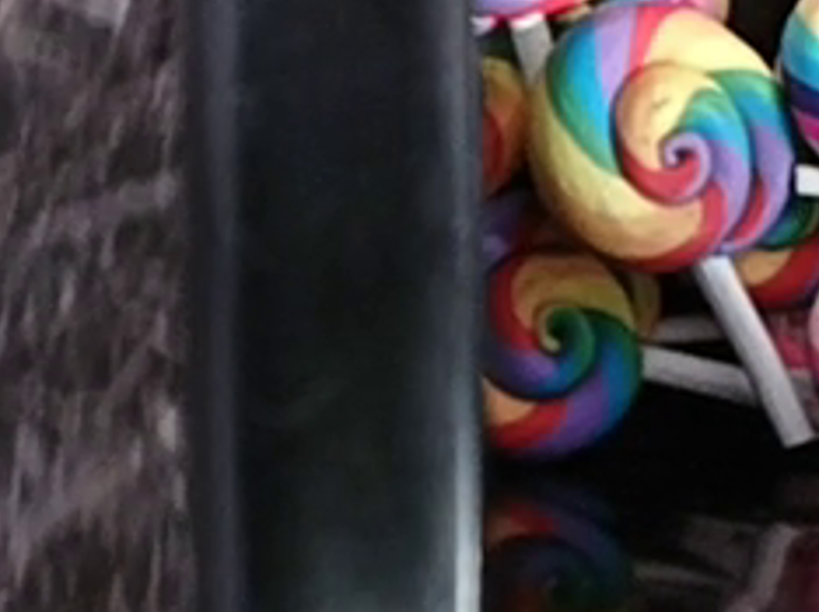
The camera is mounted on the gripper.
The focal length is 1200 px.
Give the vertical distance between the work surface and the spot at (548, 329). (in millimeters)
20
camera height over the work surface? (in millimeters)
119
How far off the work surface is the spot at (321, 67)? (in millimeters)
72
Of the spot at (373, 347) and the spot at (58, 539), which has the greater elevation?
spot at (373, 347)
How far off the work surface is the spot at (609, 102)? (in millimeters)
26
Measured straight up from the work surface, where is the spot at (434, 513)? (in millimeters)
74
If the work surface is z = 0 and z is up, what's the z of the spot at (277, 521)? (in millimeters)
74
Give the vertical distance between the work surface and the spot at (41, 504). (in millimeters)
0
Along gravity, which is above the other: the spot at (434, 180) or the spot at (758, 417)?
spot at (434, 180)
